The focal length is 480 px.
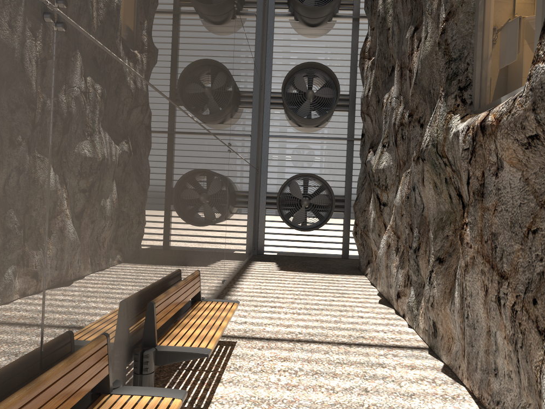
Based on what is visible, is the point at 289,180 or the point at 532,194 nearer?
the point at 532,194

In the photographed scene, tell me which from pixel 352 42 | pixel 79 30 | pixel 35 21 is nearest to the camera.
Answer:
pixel 35 21

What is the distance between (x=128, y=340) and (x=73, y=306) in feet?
3.45

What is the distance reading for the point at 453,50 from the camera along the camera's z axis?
5.07 metres

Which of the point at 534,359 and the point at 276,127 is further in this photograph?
the point at 276,127

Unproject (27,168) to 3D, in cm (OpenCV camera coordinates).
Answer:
(-112, -17, 219)

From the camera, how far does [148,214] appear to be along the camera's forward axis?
4.00 meters

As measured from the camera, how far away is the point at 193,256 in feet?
19.2

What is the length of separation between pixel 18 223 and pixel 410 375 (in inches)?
153

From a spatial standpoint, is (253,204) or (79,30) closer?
(79,30)

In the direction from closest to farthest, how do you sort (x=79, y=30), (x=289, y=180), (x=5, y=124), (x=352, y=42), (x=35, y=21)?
(x=5, y=124), (x=35, y=21), (x=79, y=30), (x=289, y=180), (x=352, y=42)

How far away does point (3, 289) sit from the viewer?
205 cm

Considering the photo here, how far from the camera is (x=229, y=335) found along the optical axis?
578 centimetres

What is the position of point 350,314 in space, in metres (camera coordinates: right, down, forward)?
(1.16, 1.63, 7.15)

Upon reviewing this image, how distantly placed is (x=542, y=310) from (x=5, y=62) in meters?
3.35

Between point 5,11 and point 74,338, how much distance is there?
173 cm

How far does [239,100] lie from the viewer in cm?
941

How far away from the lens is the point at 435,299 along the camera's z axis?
5.32 metres

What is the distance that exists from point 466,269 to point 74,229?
3.21 m

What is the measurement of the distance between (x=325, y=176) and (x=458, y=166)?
33.1 ft

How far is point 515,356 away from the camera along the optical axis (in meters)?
3.54

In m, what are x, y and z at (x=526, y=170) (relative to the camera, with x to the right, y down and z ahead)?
(1.86, -0.25, 3.52)

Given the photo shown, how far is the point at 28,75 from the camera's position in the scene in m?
2.16
